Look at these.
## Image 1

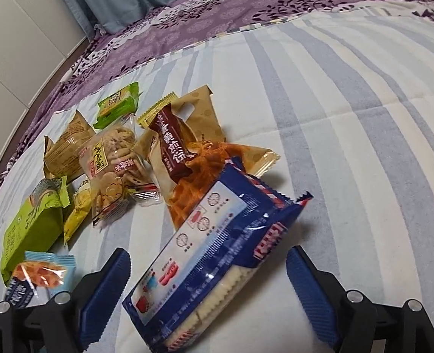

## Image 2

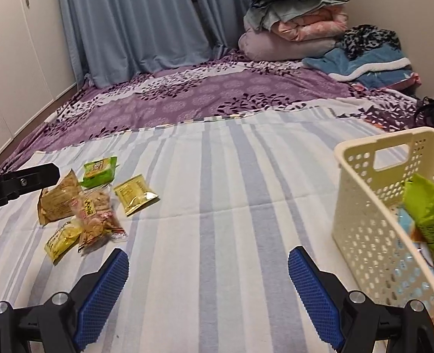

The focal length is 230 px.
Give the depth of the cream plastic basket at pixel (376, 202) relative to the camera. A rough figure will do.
It's 0.13 meters away.
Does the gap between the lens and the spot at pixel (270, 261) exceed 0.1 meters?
yes
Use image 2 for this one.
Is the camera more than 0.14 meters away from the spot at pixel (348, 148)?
yes
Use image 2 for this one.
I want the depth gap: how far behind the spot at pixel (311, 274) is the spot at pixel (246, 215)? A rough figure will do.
0.19 meters more distance.
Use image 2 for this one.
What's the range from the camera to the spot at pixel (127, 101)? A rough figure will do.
The camera is 1.02 meters from the spot at pixel (127, 101).
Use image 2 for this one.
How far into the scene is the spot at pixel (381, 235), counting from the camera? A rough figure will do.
The spot at pixel (381, 235) sits about 0.14 meters away.
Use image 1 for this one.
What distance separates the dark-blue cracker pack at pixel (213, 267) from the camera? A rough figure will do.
0.10 meters or so.
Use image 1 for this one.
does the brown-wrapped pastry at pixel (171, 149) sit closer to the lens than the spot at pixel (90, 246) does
yes
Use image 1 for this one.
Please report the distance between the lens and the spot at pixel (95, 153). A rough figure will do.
It's 0.19 meters away.
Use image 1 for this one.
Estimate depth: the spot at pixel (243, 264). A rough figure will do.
I'd say 0.10 meters.
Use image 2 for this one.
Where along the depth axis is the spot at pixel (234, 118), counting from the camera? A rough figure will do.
Somewhere near 0.71 meters.
